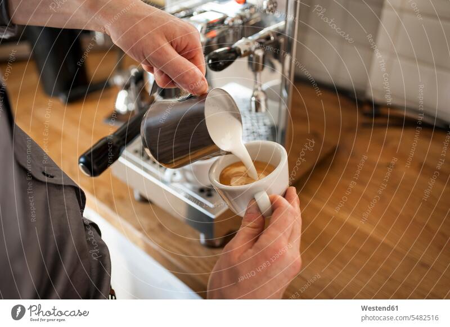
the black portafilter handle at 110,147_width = 0.033 m
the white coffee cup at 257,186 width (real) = 0.092 m
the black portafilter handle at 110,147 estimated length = 0.115 m
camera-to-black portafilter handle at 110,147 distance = 0.810 m
